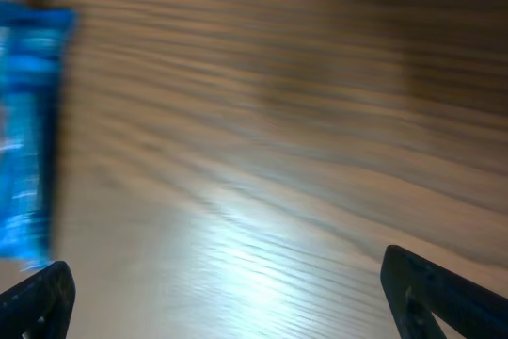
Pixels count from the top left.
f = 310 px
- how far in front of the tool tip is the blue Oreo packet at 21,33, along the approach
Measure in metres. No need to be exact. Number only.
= 0.13
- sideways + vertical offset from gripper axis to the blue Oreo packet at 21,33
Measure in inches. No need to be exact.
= 5 to the left, 3 up
